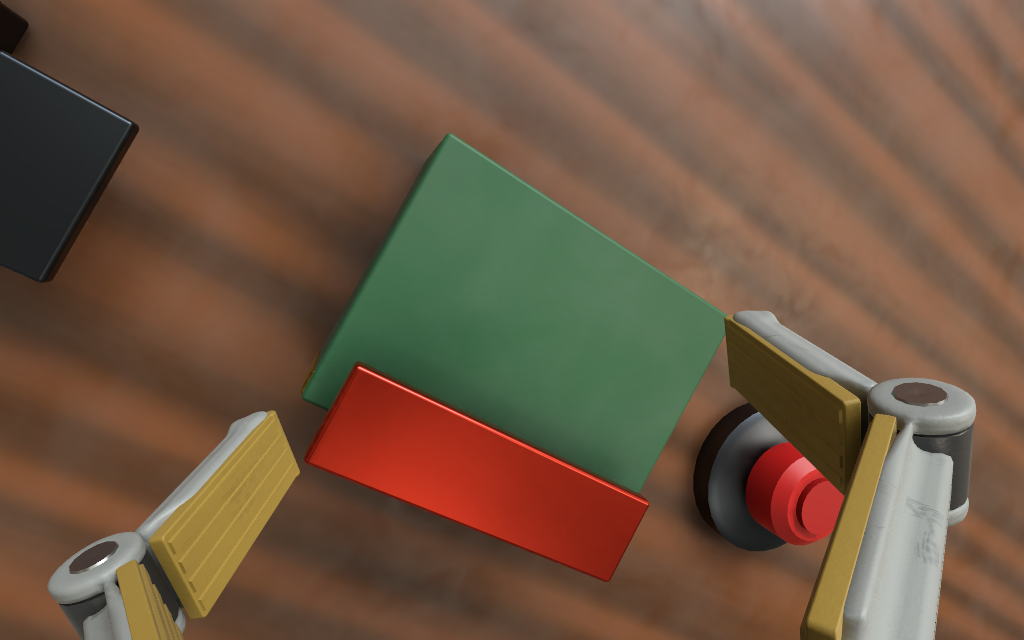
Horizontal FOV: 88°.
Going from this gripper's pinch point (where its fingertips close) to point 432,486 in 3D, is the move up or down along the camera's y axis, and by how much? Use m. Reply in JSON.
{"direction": "down", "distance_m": 0.038}

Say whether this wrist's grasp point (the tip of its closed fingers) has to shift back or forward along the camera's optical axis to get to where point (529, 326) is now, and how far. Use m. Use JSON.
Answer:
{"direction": "forward", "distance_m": 0.055}

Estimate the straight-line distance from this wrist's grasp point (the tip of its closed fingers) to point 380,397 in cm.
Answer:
4.9

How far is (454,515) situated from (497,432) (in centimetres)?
3.6

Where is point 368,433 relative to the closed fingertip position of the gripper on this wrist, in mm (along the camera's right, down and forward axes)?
(-49, 16, 20)

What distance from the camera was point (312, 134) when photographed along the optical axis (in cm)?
24.9

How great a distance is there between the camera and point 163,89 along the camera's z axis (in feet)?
0.754

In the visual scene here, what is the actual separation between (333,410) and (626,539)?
0.136 meters

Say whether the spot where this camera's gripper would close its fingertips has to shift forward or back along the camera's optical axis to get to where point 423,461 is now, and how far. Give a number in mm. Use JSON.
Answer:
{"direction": "forward", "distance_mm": 27}

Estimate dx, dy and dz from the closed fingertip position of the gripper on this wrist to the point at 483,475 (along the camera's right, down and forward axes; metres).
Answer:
(-0.008, 0.036, 0.034)

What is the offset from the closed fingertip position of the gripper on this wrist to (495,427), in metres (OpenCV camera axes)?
(-0.004, 0.018, 0.037)

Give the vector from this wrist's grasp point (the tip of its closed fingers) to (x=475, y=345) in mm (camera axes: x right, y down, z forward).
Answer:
(-12, -14, 50)

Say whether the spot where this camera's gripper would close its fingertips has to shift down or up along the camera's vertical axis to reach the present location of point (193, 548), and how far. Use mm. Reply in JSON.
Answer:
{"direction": "down", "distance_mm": 29}

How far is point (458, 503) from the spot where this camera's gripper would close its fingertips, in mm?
59

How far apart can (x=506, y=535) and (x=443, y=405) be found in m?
0.061

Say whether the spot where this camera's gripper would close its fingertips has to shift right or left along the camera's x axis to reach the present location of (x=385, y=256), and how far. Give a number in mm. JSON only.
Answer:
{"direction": "left", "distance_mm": 46}

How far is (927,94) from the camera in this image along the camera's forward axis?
355 millimetres

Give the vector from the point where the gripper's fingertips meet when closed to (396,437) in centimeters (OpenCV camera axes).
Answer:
(-4.0, 1.8, 2.3)

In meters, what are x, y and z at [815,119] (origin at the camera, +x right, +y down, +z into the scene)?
(0.191, -0.126, 0.331)

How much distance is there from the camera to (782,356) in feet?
0.431
